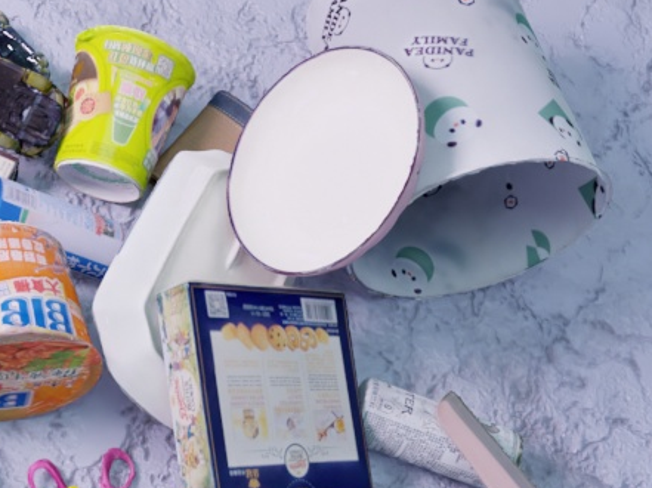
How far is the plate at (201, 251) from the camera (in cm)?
112.9
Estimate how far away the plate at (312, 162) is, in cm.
108.8
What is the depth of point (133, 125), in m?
1.123
